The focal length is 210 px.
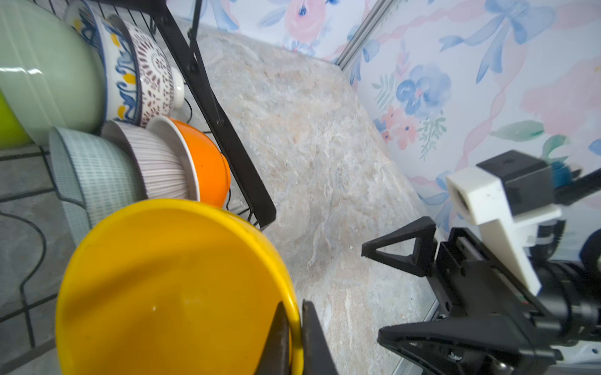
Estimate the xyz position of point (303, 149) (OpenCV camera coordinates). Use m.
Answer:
(0.016, -0.080, 0.430)

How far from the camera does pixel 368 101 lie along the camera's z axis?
721 millimetres

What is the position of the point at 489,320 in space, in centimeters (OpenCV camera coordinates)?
(12.2, 7.7, 13.2)

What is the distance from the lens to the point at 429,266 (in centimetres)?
23.5

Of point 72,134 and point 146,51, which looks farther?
point 146,51

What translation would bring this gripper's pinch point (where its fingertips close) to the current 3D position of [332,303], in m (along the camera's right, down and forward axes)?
(0.054, 0.108, 0.219)

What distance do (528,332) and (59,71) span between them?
35.9 centimetres

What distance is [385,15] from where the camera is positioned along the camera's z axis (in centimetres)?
63.7

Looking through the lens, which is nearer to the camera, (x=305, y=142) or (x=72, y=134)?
(x=72, y=134)

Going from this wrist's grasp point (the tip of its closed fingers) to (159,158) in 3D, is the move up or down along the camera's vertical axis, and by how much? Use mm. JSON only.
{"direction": "up", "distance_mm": 74}

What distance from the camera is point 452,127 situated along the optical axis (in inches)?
22.25

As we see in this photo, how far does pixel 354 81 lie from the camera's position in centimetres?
74.6

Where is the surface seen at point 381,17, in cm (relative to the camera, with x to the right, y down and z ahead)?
(25.9, -49.6, 64.0)

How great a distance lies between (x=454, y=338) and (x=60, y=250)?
32.3 cm

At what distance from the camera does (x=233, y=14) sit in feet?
1.579

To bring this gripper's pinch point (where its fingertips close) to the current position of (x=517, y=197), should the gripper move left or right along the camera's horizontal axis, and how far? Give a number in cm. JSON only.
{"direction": "right", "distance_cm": 13.8}

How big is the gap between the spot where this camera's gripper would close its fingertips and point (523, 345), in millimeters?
133

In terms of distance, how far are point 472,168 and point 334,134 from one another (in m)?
0.381

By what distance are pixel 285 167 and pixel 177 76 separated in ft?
0.658

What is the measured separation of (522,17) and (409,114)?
10.52 inches

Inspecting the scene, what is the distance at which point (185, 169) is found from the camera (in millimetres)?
175

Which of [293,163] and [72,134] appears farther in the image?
[293,163]

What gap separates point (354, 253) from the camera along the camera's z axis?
0.380m

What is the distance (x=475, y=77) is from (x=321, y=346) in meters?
0.695

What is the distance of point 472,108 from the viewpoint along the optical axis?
20.83 inches

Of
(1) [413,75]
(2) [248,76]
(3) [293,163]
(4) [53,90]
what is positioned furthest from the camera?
(1) [413,75]

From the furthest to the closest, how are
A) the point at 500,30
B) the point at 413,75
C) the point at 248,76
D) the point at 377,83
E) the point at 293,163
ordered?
the point at 377,83 > the point at 413,75 > the point at 500,30 > the point at 248,76 > the point at 293,163
